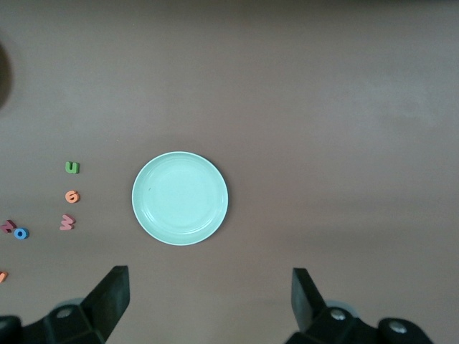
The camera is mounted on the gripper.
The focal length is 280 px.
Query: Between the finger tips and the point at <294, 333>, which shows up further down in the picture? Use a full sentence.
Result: In the picture, the point at <294, 333> appears further down.
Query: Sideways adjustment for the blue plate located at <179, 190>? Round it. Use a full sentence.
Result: The lateral shift required before the jaws line up with the blue plate located at <179, 190> is 10 cm left.
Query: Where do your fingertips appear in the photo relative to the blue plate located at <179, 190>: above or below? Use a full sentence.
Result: In the photo, the fingertips are below the blue plate located at <179, 190>.
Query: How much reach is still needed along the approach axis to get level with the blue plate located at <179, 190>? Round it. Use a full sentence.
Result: Along the gripper's pointing direction, the blue plate located at <179, 190> lies ahead of the fingertips by 43 cm.
